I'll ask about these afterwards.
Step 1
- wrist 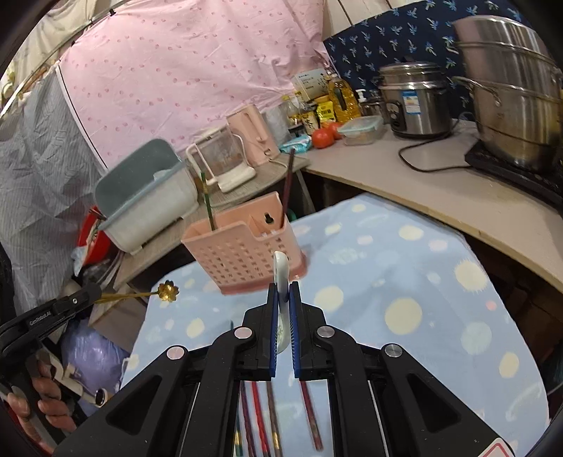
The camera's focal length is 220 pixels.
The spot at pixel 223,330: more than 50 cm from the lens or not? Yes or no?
No.
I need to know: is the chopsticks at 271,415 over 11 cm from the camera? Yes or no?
Yes.
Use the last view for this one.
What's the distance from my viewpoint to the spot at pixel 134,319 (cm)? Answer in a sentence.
The depth is 69.6 cm.
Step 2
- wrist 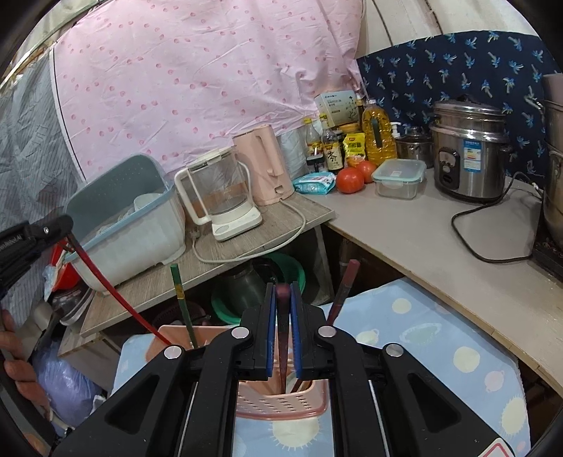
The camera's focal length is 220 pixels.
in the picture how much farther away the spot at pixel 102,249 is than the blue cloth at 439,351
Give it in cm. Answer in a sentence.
The spot at pixel 102,249 is farther by 20.8 cm.
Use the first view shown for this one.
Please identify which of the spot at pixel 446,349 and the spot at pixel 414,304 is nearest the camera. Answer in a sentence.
Pretty sure it's the spot at pixel 446,349.
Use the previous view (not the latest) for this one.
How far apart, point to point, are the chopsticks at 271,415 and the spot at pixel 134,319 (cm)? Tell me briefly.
Estimated: 78.2 cm.
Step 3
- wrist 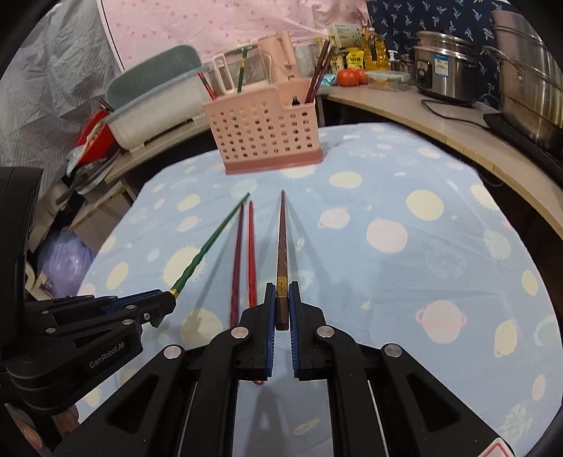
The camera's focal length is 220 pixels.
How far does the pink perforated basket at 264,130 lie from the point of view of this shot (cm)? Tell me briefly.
Somewhere near 32.6 cm.
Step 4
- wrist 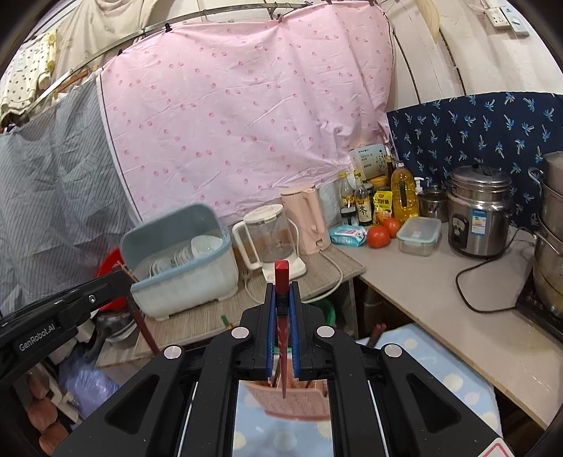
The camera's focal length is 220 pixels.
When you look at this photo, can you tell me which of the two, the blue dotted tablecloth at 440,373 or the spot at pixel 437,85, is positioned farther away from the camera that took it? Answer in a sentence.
That would be the spot at pixel 437,85.
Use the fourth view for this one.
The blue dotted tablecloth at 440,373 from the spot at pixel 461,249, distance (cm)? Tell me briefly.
Looks like 41.6 cm.
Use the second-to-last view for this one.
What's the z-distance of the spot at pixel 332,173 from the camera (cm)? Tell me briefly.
Roughly 32.6 cm.
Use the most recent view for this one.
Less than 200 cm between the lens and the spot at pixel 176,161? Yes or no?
Yes.
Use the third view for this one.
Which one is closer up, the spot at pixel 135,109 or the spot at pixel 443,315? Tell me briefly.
Closer: the spot at pixel 443,315
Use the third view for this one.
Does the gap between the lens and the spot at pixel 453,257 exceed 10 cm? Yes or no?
Yes.
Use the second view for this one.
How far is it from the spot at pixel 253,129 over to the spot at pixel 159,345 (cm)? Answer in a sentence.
I get 57.2 cm.
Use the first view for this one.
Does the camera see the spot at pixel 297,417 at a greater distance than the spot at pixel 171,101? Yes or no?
No.
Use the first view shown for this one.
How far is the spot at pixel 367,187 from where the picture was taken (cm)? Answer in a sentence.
The camera is 48.2 cm from the spot at pixel 367,187.
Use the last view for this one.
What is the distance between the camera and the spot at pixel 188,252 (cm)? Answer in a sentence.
The depth is 76.6 cm.
